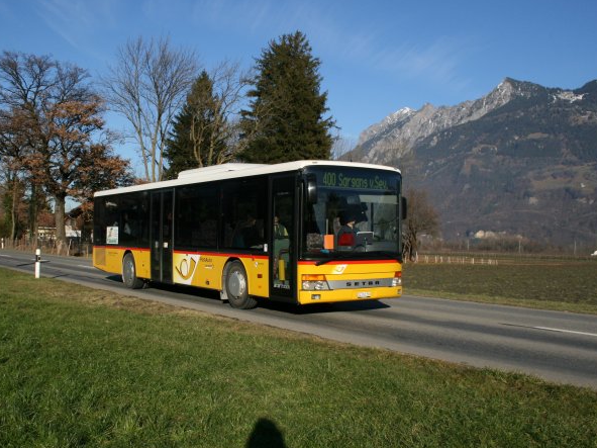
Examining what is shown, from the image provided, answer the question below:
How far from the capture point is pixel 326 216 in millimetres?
12723

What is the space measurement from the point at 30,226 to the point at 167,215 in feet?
177

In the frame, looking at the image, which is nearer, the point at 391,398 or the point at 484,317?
the point at 391,398

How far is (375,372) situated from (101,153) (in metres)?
48.3

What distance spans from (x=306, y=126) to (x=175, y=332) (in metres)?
39.7

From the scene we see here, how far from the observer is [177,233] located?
17.2m

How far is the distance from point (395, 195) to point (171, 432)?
32.3 ft

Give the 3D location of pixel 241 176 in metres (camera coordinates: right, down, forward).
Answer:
(-1.30, -1.09, 14.50)

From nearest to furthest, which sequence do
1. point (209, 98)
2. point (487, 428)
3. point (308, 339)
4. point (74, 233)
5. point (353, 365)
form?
point (487, 428) → point (353, 365) → point (308, 339) → point (209, 98) → point (74, 233)

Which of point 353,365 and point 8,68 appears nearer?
point 353,365

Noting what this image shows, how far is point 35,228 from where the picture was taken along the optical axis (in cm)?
5686

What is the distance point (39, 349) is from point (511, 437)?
5.49 meters

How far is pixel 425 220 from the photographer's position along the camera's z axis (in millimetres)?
75297

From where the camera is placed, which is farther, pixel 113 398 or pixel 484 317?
pixel 484 317

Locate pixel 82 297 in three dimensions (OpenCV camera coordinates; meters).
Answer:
(-5.30, 1.81, 15.31)

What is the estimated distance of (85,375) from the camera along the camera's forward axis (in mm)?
6326

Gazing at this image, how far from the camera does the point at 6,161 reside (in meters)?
51.1

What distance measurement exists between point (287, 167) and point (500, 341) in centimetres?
531

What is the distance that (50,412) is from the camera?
16.7ft

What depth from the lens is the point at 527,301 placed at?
61.4 ft

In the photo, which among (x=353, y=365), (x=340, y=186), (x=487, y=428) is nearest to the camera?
(x=487, y=428)

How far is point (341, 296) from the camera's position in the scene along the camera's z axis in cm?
1273

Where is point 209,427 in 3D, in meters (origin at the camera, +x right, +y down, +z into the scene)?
(-0.69, 1.58, 4.89)
